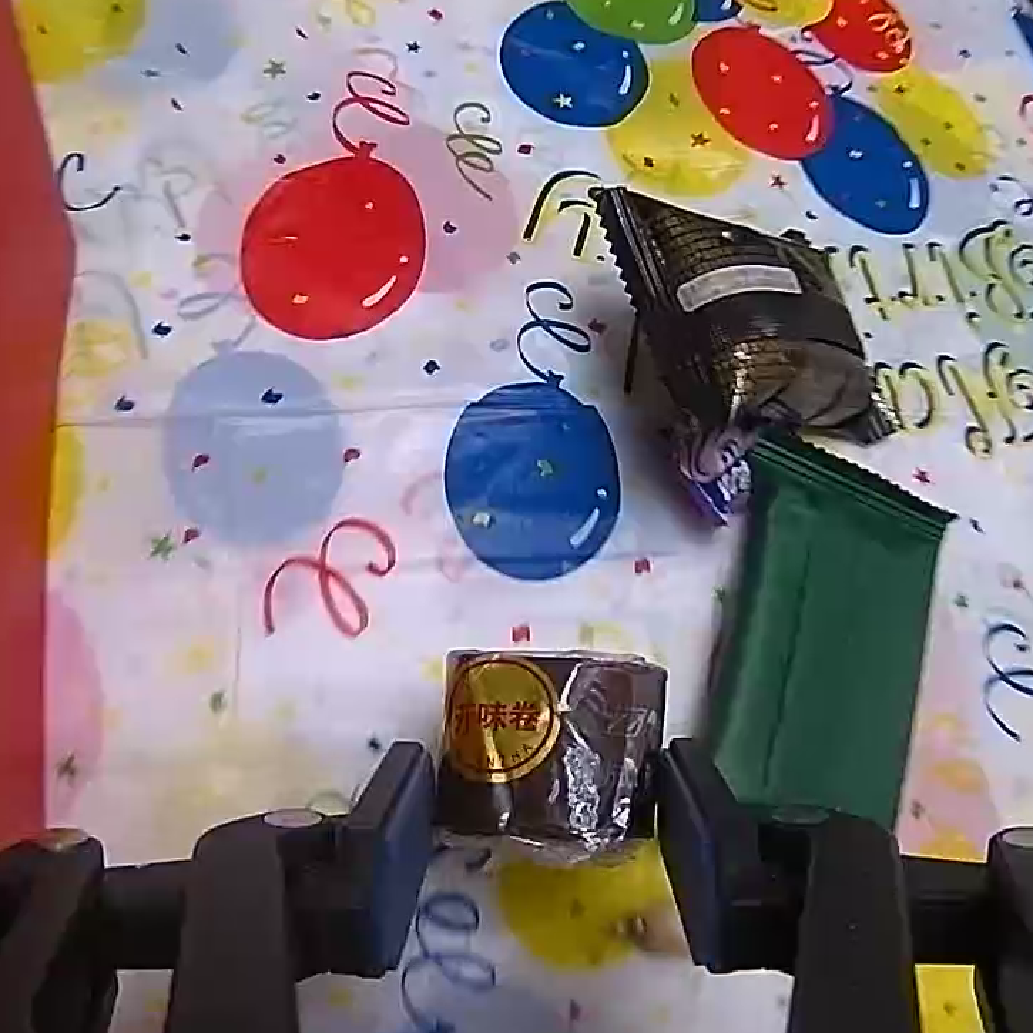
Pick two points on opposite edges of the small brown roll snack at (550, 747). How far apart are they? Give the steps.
Physical size ~ 2.7 cm
Edges: (540, 851), (560, 651)
Size in the image = sqrt((560 - 540)**2 + (851 - 651)**2) = 201 px
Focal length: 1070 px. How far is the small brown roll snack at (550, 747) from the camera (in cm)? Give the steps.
Depth = focal length * physical size / size in the image = 1070 * 2.7 / 201 = 14.4 cm
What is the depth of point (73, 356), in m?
0.22
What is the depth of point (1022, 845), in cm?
9.4
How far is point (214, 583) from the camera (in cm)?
20.6
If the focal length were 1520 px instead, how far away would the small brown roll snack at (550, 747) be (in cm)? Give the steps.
Depth = focal length * physical size / size in the image = 1520 * 2.7 / 201 = 20.4 cm
